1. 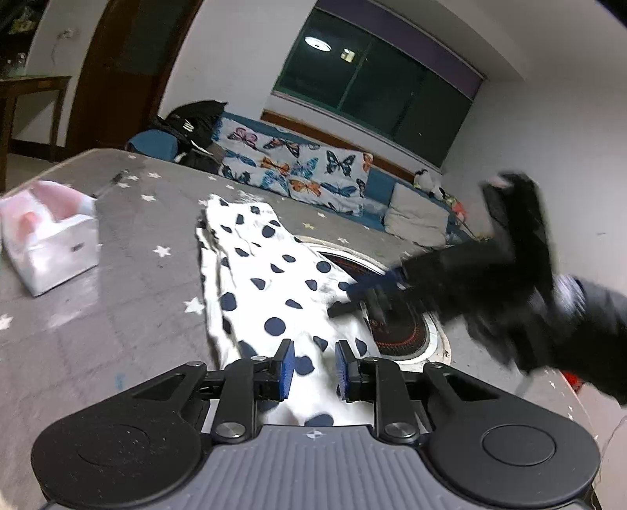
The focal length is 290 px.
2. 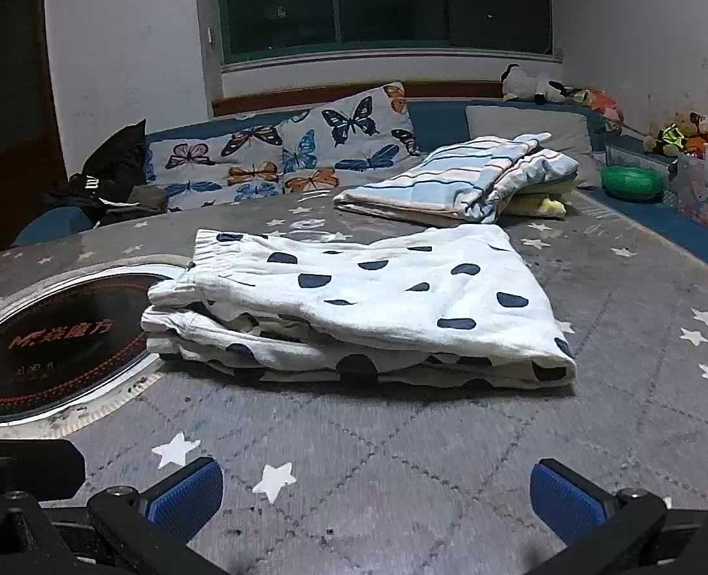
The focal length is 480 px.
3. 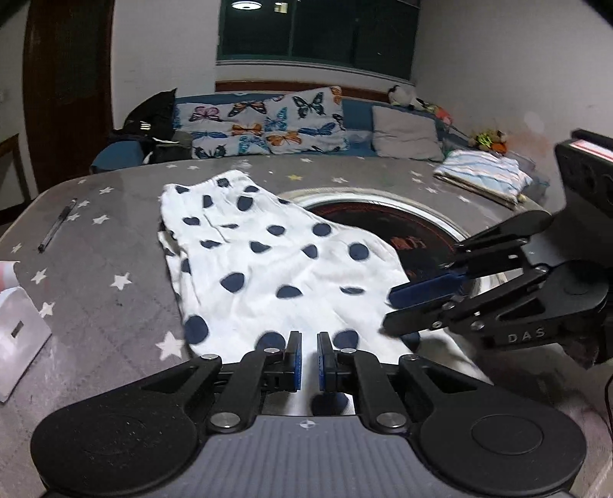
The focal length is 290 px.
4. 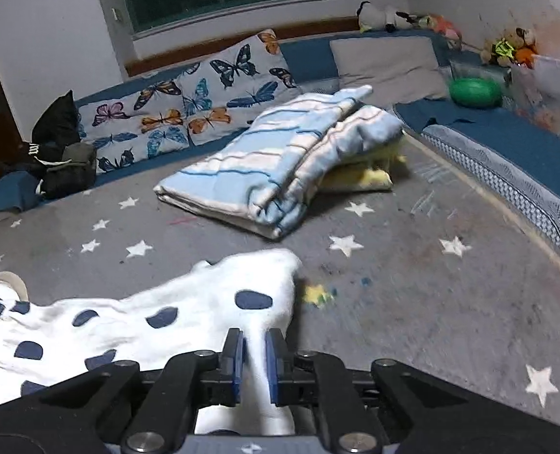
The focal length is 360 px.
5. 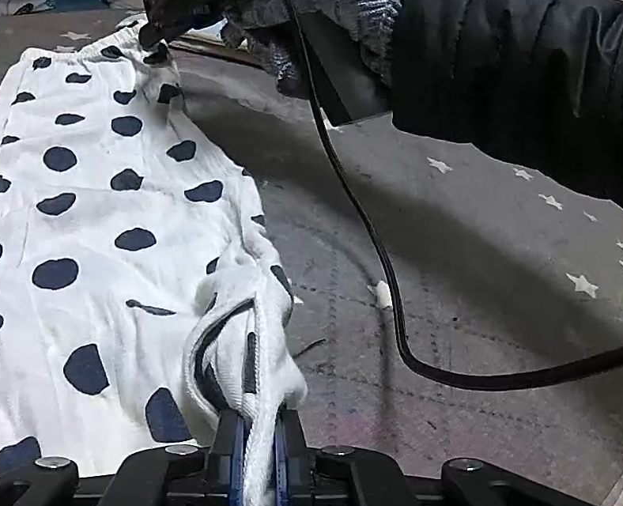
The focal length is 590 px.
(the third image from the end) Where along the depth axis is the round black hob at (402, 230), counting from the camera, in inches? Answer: About 14.1 in from the camera.
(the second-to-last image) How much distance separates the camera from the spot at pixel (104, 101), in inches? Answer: Its depth is about 67.0 in.
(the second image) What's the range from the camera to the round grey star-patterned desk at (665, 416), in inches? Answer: Roughly 8.1 in.
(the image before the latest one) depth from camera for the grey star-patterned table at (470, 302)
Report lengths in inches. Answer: Looks like 8.3 in.
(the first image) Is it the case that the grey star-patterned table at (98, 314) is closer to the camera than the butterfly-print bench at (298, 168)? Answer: yes
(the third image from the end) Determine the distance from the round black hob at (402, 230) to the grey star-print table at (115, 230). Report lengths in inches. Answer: Somewhere around 14.6 in.
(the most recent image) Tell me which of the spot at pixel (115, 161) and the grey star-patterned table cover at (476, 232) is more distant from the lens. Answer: The grey star-patterned table cover at (476, 232) is more distant.
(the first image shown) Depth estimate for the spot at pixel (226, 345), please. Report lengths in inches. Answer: Approximately 9.4 in.
